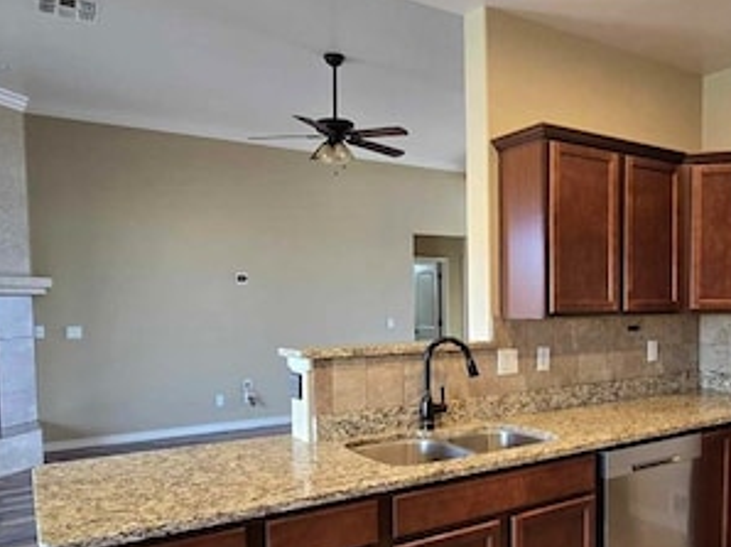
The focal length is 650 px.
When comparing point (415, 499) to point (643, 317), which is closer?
point (415, 499)

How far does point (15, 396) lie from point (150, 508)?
4.77 meters

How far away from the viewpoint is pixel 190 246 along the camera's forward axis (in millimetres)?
6974

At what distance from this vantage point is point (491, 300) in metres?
3.00

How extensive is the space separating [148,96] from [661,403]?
4.75 metres

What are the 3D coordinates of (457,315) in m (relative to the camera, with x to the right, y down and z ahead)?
(1.42, 0.63, 9.30)

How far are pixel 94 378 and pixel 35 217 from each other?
1.52m

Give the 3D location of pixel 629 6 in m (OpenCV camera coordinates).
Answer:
(1.20, -1.19, 2.83)

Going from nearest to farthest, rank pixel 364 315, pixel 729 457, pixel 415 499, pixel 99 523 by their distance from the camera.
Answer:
1. pixel 99 523
2. pixel 415 499
3. pixel 729 457
4. pixel 364 315

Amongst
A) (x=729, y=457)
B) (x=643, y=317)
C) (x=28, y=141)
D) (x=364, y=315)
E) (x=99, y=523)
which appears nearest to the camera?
(x=99, y=523)

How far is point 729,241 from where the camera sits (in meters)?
2.96

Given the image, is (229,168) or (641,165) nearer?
(641,165)

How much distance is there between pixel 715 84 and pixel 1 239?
17.9 feet

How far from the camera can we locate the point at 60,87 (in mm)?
5735

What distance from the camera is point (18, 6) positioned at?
423 cm

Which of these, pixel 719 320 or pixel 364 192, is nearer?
pixel 719 320

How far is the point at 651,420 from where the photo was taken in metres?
2.66

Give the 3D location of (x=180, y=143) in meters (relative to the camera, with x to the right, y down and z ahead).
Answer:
(-1.70, -1.23, 6.96)

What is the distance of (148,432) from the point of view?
6.77 metres

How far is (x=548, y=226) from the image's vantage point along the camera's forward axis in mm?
2734

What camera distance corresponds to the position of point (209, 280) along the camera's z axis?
7.06 meters

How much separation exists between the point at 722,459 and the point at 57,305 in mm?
5750

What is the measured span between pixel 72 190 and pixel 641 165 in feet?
17.3
